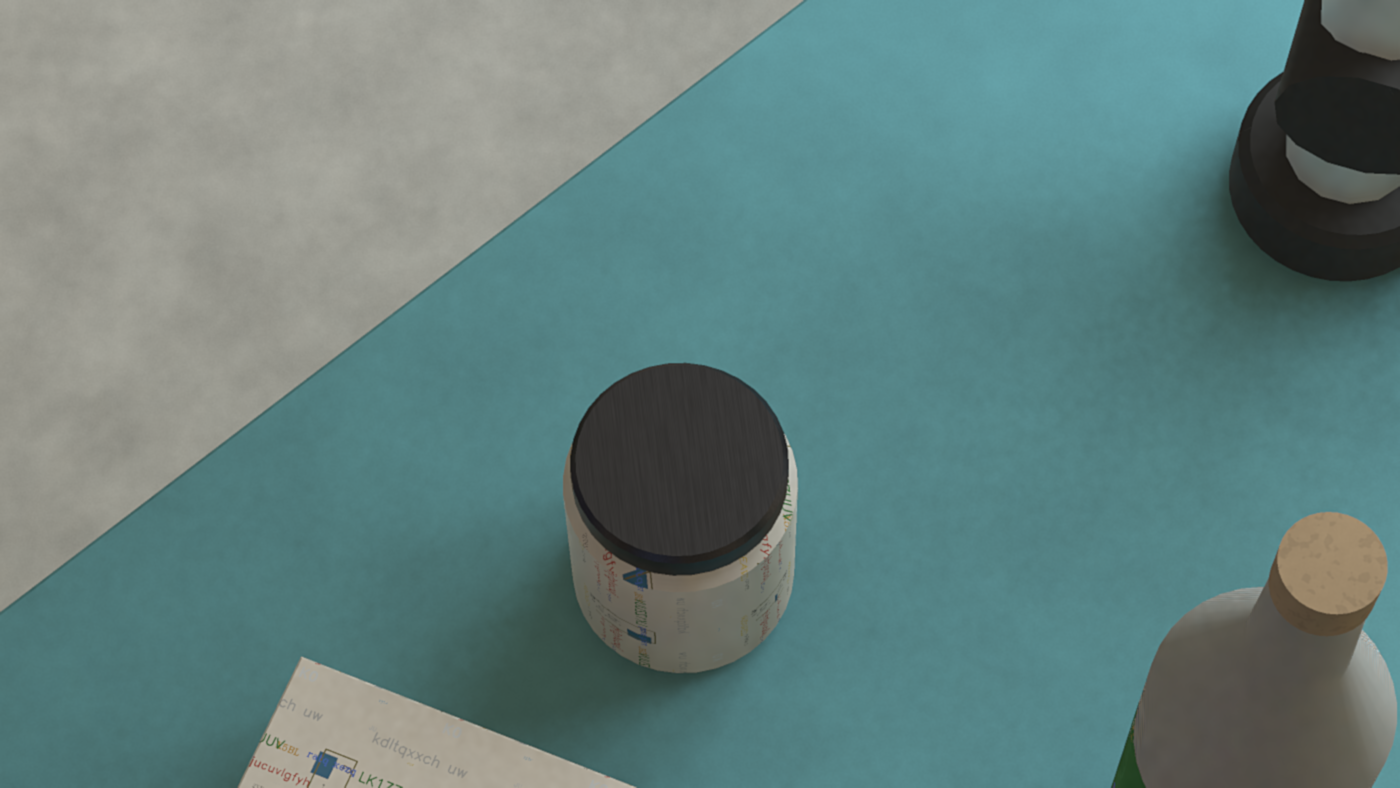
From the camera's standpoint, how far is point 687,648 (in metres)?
1.20

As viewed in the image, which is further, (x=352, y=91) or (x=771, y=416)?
(x=352, y=91)

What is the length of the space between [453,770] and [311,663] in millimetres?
64

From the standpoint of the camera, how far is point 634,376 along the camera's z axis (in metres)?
1.16

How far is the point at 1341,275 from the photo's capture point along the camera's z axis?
1.28 m

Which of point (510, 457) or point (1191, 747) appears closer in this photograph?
point (1191, 747)

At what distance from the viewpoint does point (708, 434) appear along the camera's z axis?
1.15 m

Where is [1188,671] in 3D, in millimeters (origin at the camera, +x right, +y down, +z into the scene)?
(146, 83, 1005)

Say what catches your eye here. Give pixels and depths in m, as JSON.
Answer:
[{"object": "bottle", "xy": [1273, 676], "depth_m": 0.965}]

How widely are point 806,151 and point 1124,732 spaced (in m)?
0.26

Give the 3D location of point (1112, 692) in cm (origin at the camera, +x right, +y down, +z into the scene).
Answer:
(15.0, 10.8, 122.3)

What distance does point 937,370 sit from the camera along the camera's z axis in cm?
127.7

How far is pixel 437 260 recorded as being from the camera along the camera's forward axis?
2.15m

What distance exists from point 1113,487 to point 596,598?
20.5cm

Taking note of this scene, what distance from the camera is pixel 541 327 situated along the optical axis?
128.6 cm

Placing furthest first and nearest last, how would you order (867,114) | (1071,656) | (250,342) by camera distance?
(250,342), (867,114), (1071,656)

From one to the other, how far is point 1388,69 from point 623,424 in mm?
292

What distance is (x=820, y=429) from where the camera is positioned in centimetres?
126.8
